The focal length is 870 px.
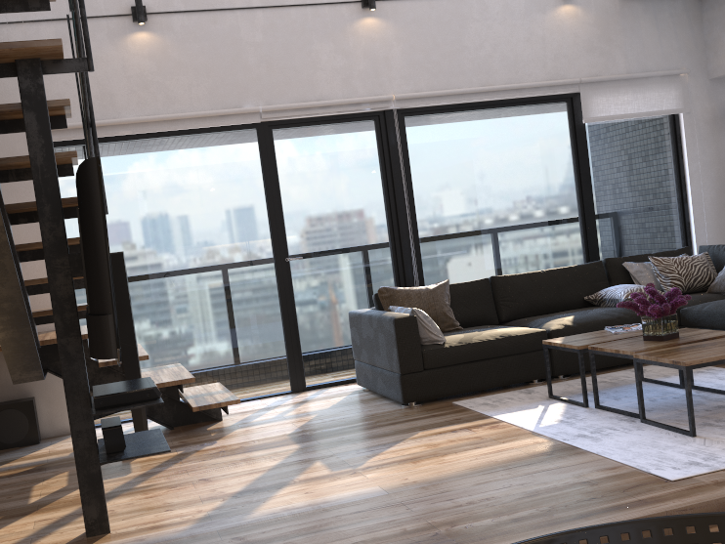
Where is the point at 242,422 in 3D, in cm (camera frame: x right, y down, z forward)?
(-79, 99, 564)

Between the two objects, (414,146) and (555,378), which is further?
(414,146)

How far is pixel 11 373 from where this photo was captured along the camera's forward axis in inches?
192

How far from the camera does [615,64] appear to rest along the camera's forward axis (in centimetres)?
731

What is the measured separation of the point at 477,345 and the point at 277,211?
188cm

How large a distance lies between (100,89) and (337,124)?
1.77 meters

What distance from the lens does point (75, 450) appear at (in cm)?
355

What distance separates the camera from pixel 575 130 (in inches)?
286

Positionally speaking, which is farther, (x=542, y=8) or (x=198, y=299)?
(x=542, y=8)

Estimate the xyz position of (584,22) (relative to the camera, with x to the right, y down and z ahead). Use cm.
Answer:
(180, -202, 722)

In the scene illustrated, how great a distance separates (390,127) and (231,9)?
1.48 m

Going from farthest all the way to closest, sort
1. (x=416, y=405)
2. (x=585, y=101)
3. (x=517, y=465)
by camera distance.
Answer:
(x=585, y=101) > (x=416, y=405) > (x=517, y=465)

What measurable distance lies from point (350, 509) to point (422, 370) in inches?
79.5

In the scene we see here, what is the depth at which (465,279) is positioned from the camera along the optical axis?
6.99 m

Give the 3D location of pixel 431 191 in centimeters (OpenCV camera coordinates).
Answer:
(54, -63, 690)

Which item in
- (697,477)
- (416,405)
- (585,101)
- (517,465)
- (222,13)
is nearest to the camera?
(697,477)

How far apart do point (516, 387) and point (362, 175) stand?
6.79ft

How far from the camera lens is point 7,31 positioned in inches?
228

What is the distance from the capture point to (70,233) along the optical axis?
6.04 meters

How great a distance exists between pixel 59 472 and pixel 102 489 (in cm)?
141

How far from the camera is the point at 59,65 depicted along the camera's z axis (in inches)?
141

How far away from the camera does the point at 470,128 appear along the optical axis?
23.0 ft

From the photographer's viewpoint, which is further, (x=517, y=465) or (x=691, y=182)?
(x=691, y=182)
